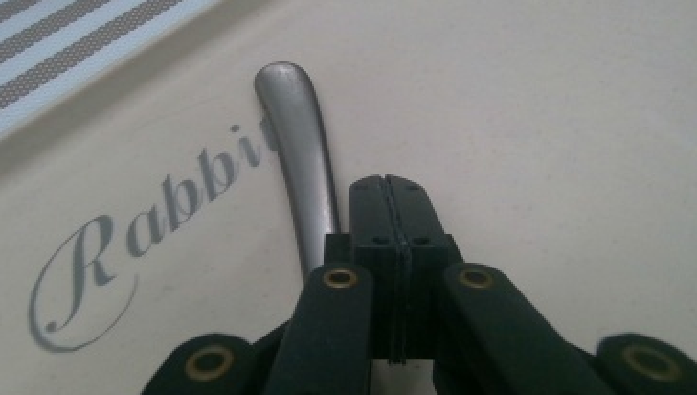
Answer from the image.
**Question:** Depth of the metal utensil handle seen at column 293, row 139 from the viewer in millimeters? No need to be exact. Tell me briefly.
**Answer:** The metal utensil handle seen at column 293, row 139 sits about 123mm away.

**Question:** how far behind pixel column 395, row 380, depth-wise, is pixel column 634, row 219 in millimeters? No need to be exact. Tell me briefly.
**Answer:** 30mm farther.

**Question:** I want to know how far pixel column 663, row 215 is from the camera. Answer in millimeters. No need to be exact. Tell me briefly.
**Answer:** Somewhere near 113mm.

**Question:** Pick the farther one: pixel column 249, row 27 or pixel column 579, row 119. Tell me briefly.
**Answer:** It would be pixel column 249, row 27.

**Question:** distance pixel column 579, row 119 and the metal utensil handle seen at column 293, row 139
Answer in millimeters. No need to be exact. Tell me briefly.
**Answer:** About 88mm, straight-line.

